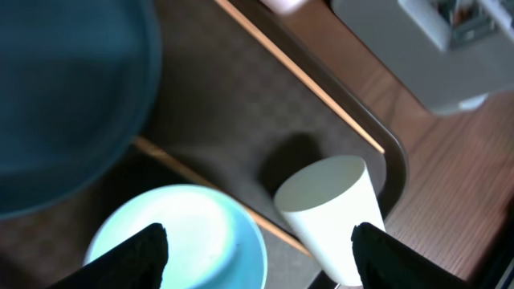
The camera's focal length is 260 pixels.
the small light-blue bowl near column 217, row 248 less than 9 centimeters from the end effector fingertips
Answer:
no
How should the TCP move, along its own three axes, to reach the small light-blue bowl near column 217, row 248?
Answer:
left 3.6 centimeters, down 10.7 centimeters and forward 9.2 centimeters
